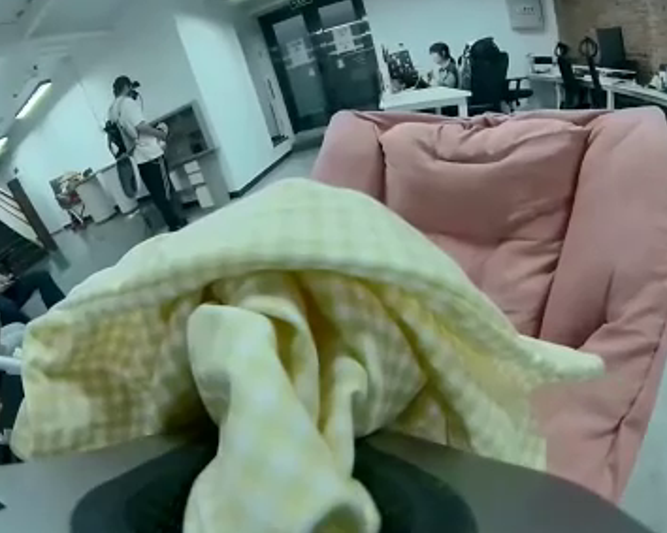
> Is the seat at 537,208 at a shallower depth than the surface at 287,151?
yes
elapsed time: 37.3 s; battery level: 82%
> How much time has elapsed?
37.3 s
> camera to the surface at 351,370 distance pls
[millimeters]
86 millimetres
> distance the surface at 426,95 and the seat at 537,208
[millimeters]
2075 millimetres
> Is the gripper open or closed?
The cloth covers the gripper's jaws, so it's not clear whether it is open or closed.
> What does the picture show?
A yellow and white checked cloth is bunched up at the gripper in front of a pink cushioned chair in an office.
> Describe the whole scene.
A pale yellow checked cloth fills the foreground, with a padded pink chair behind it. In the background is an office with white walls, desks, dark office chairs and a dark-framed glass door. One person stands on the left wearing a cap and a backpack, and another is by a white desk.
